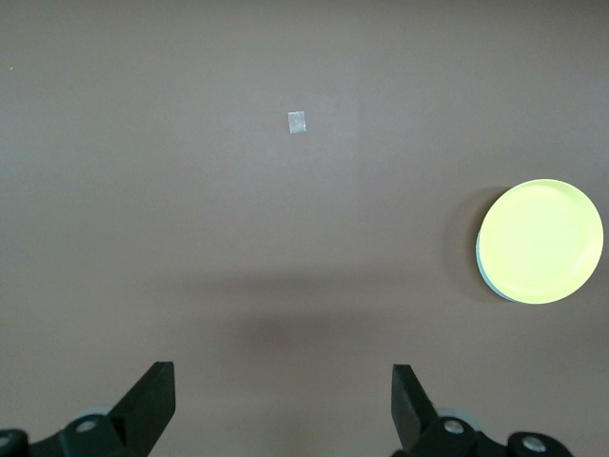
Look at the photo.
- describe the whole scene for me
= A mostly bare grey-brown surface with a round yellow-green dish on the right and a small pale square patch near the upper middle. Two black gripper fingers reach in from the bottom corners. Nothing is between the fingers.
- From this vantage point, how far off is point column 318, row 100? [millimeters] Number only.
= 538
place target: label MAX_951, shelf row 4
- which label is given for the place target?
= MAX_951
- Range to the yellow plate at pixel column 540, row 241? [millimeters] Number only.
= 560
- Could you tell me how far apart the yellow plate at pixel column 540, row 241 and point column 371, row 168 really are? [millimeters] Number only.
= 284
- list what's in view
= A round yellow-green plate-like dish, a small pale square patch and two black gripper fingers.
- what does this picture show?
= It's a gripper camera view of a plain surface with one round yellow-green dish off to the right and an open black gripper at the bottom.
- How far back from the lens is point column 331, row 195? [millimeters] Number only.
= 555
